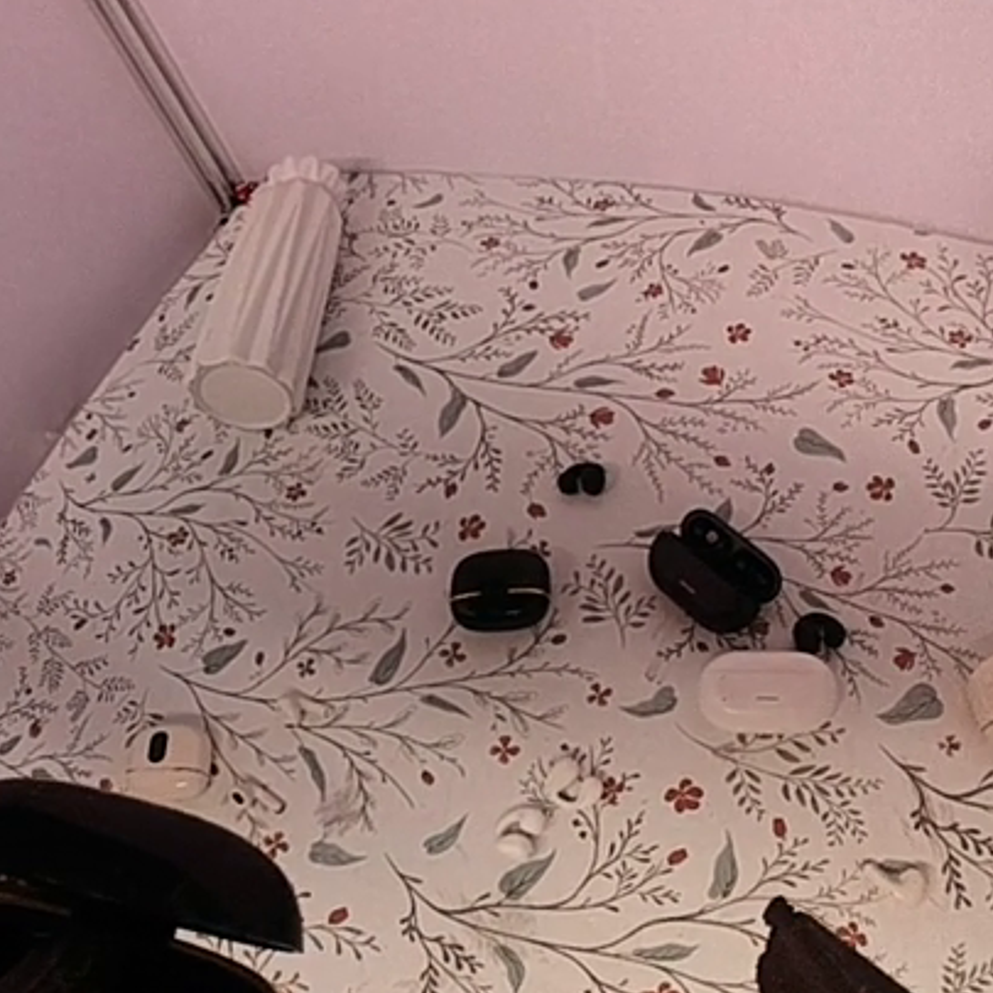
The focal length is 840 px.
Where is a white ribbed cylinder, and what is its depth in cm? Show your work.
Location: (268, 297)
Edge pixels: (221, 280), (324, 305)
Size in the image = √((324 - 221)² + (305 - 280)²) = 106 px
Actual size ≈ 7.6 cm
Depth = focal length · actual size / size in the image = 840 · 7.6 / 106 = 60.2 cm
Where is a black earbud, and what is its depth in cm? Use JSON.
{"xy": [820, 633], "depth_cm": 37.6}
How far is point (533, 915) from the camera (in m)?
0.363
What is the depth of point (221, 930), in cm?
9.6
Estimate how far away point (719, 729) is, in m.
0.379
